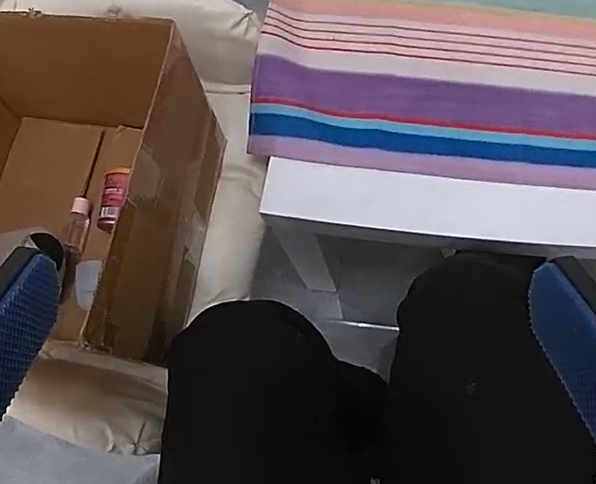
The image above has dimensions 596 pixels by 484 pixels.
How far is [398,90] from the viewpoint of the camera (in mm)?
577

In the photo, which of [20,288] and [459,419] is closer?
[20,288]

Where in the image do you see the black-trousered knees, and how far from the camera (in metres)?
(289, 396), 0.446 metres

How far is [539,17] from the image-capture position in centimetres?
58.0

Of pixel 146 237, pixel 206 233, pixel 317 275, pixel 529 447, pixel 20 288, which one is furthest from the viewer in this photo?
pixel 317 275

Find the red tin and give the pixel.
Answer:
(111,201)

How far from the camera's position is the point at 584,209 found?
1.706 feet

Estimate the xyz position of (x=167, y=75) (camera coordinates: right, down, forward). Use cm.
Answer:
(-10.3, -12.8, 42.4)

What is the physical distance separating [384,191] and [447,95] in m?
0.13

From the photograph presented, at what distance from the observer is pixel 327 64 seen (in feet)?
1.95

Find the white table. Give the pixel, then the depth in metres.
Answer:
[508, 218], 0.530 metres

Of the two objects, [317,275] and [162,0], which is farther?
[317,275]

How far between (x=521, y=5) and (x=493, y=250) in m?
0.29

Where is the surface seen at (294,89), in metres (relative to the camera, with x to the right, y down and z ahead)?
(-0.003, -0.159, 0.582)

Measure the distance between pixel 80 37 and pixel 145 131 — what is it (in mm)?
149

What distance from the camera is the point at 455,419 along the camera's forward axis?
1.272 ft

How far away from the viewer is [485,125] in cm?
55.6

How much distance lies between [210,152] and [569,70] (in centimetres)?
40.3

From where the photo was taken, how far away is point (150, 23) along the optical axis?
0.43 meters

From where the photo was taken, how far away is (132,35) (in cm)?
45.3

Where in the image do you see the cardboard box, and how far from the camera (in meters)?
(11,101), 0.627 meters

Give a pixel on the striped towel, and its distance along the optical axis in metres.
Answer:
(498,66), 0.571 metres
